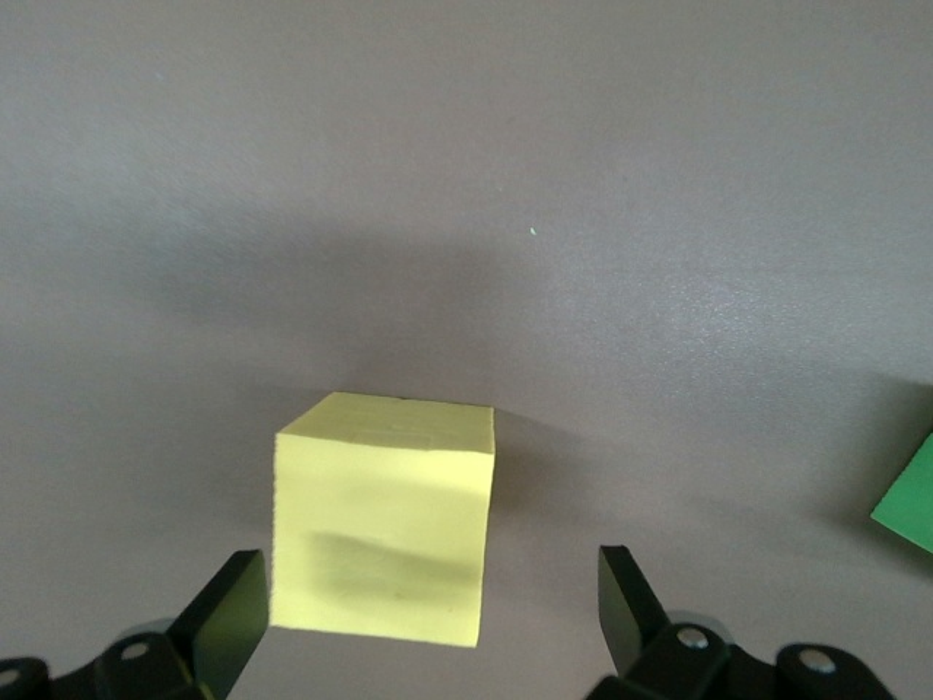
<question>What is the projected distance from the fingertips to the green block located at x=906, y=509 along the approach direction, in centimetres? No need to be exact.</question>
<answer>4 cm forward.</answer>
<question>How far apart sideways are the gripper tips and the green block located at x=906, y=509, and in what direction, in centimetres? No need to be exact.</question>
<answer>17 cm right, roughly.</answer>
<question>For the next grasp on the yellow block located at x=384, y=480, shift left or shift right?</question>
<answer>Left, as far as I can tell.</answer>
